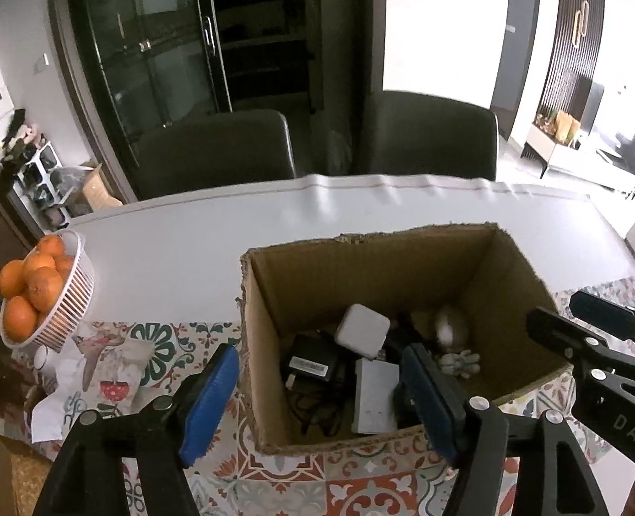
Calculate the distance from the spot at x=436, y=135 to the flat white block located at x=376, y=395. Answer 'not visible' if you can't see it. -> Somewhere around 643 mm.
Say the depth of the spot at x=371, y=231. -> Around 434 mm.
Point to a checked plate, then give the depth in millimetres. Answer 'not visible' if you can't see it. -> not visible
